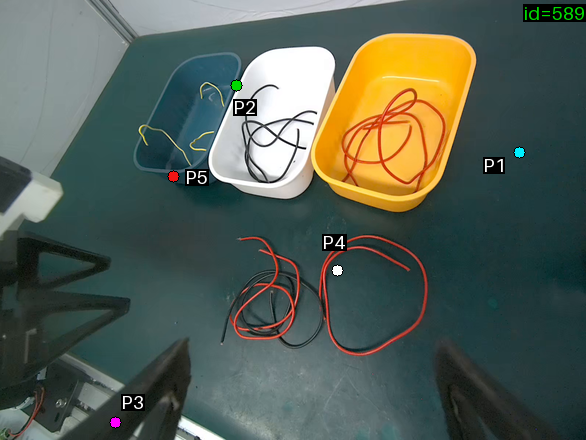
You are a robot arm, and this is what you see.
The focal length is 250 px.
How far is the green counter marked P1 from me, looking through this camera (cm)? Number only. 29.5
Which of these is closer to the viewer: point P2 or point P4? point P4
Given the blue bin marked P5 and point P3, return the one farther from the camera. blue bin marked P5
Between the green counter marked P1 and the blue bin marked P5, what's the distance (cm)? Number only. 51.2
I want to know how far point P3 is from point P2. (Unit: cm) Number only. 45.6
